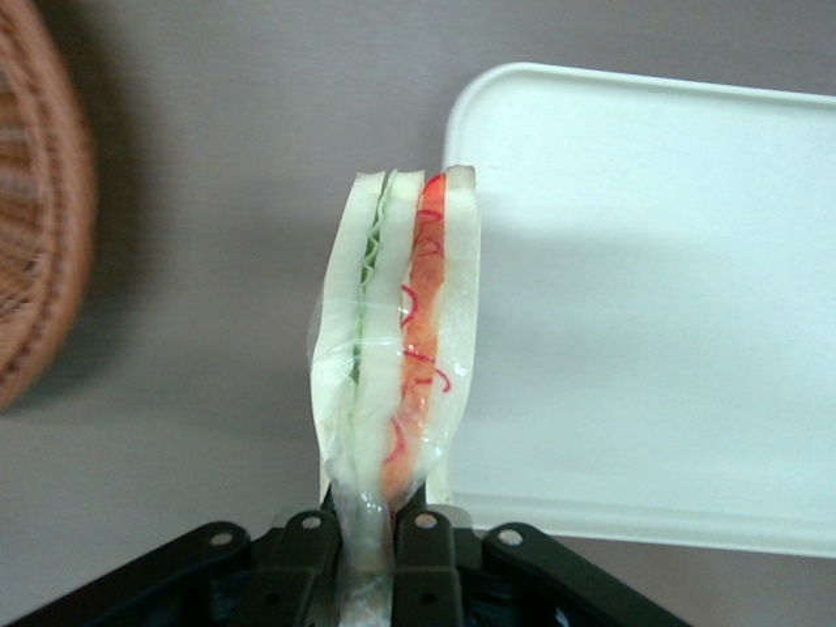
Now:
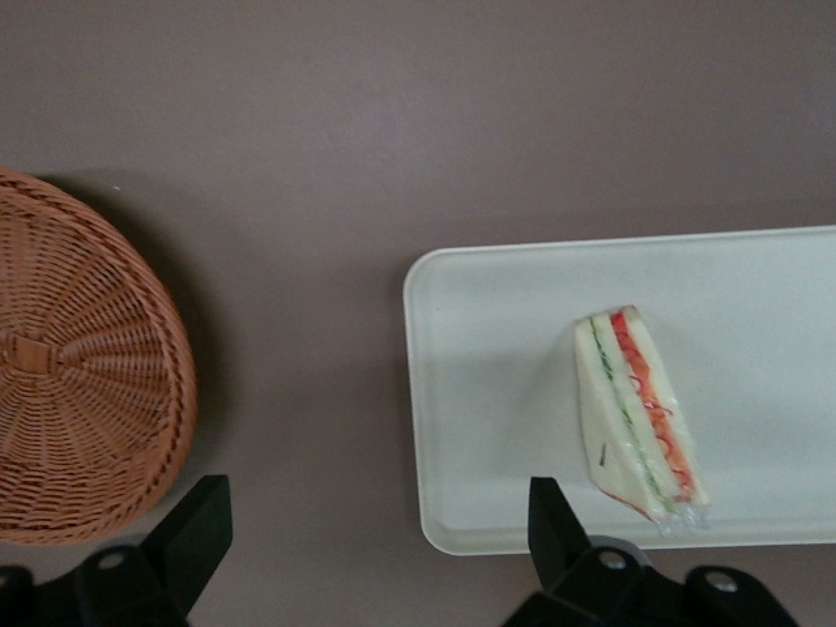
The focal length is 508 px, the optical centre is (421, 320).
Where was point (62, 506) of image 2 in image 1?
out of view
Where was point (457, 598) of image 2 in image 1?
hidden
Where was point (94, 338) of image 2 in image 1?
out of view
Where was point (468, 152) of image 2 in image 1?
out of view
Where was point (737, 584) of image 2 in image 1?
on the gripper
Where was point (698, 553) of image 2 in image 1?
[757, 556]
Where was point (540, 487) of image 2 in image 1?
on the gripper
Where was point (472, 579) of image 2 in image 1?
hidden
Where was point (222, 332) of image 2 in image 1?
[154, 154]
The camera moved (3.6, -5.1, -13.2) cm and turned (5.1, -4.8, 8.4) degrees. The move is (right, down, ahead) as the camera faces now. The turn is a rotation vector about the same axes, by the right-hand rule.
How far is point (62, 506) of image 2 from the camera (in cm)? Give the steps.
In image 1: out of view, so can't triangulate
Estimated depth ≈ 41.3 cm
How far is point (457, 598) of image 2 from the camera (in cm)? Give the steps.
In image 1: hidden, so can't triangulate
Estimated depth ≈ 46.2 cm
